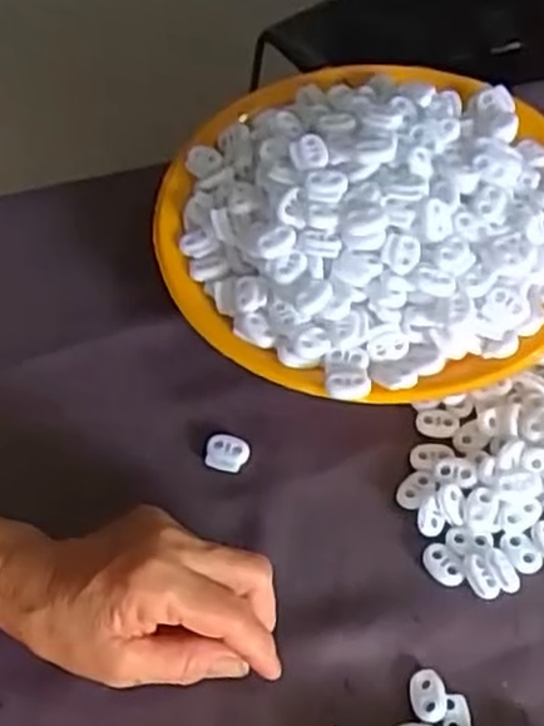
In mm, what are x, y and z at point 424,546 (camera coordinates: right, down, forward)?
(74, 89, 416)

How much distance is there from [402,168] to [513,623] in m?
0.241

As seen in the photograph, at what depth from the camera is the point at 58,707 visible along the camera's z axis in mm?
380

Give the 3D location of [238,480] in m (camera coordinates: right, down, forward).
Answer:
(-0.017, 0.061, 0.446)

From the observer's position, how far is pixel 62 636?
1.166ft

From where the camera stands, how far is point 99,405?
48.7cm

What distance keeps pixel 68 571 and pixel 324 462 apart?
14.6 centimetres

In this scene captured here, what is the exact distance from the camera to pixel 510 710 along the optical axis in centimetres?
36.9

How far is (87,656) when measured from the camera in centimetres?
35.5

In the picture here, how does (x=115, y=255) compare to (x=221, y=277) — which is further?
(x=115, y=255)

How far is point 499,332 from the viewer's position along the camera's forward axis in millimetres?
440

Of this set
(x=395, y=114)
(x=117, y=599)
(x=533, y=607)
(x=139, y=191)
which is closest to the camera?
(x=117, y=599)

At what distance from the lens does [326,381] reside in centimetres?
42.6

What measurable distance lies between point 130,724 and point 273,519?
120 millimetres

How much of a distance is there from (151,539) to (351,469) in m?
0.124

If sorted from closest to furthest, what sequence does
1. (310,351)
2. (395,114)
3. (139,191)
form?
(310,351) < (395,114) < (139,191)

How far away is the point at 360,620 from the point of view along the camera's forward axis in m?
0.396

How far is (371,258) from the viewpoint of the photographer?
0.449 metres

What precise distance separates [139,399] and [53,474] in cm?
6.4

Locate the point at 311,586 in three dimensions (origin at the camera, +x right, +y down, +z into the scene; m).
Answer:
(0.019, 0.107, 0.408)

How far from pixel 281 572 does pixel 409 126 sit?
25.3 centimetres

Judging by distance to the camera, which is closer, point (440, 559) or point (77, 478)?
point (440, 559)

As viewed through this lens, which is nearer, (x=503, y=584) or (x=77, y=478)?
(x=503, y=584)
